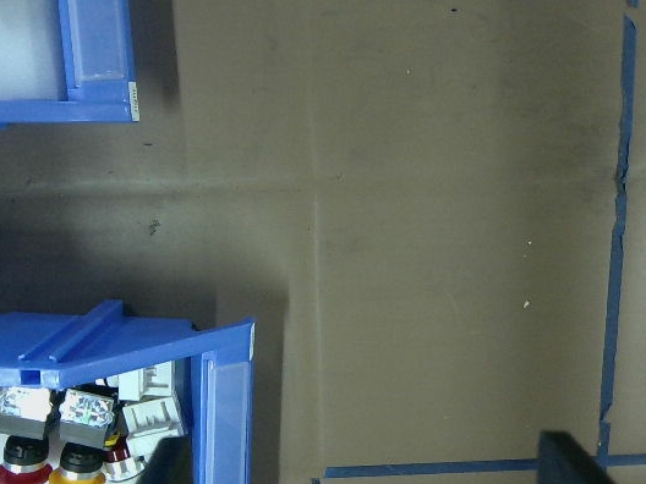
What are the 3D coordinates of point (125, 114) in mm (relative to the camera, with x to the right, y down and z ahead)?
(-125, -81, 357)

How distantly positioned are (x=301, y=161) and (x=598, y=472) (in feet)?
1.064

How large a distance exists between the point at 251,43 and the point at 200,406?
25.8 cm

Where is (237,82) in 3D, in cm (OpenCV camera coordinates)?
(-6.1, -11.5, 40.8)

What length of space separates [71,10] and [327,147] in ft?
0.615

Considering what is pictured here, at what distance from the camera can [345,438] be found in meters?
0.461

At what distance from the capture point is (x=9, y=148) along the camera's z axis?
41.1 centimetres

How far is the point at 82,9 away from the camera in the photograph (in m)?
0.347

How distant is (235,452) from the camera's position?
0.400 meters

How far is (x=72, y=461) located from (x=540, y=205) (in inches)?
15.77

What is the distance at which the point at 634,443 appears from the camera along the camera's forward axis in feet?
1.538

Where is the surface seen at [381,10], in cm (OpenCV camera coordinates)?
(4.1, -16.5, 40.2)

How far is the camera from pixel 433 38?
15.99 inches

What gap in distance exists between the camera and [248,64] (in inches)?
15.97

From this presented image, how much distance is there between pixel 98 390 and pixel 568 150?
39.3cm

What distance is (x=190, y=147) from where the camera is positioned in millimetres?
415

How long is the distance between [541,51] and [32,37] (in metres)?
0.362

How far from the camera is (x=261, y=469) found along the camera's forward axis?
0.464 m
